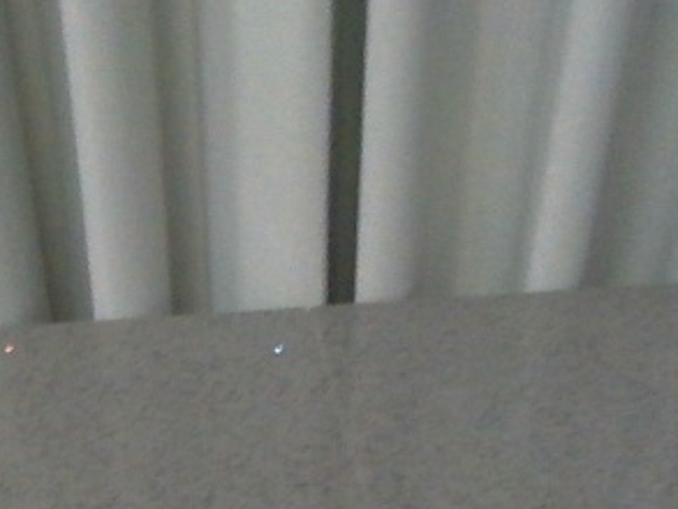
I wonder if point column 524, row 89 is further away from the camera than point column 327, row 445. yes
What's the distance from my viewpoint to point column 422, row 406 (mm)? Digits only. 535
Is point column 433, row 3 more distant from the camera than 1000 mm? no
How far away from the viewer does point column 8, row 179 sit (mm)? Digits only. 577
What's the spatial distance between point column 524, row 89 and point column 8, row 179 (mm)? Digits only. 328
